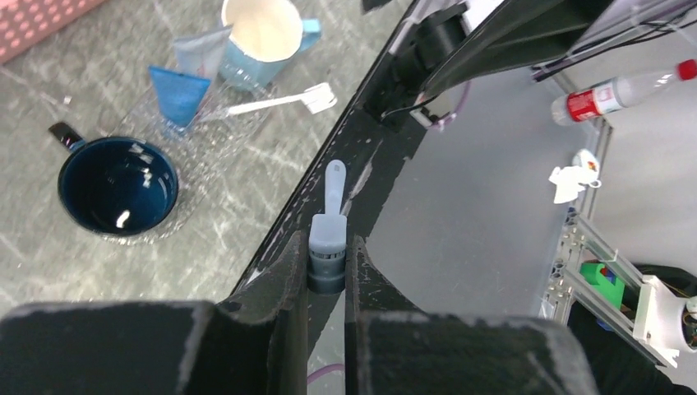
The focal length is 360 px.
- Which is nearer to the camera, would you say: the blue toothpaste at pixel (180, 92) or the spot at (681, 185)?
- the blue toothpaste at pixel (180, 92)
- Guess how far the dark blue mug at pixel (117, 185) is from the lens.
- ~36.8 cm
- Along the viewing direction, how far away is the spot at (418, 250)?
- ~54.6 cm
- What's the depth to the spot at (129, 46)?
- ~40.1 cm
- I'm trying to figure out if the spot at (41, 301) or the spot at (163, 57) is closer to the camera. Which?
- the spot at (41, 301)
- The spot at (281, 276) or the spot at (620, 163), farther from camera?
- the spot at (620, 163)
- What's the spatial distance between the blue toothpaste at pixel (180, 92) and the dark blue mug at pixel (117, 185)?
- ~14.3 cm
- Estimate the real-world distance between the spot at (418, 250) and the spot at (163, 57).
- ~43.0 cm
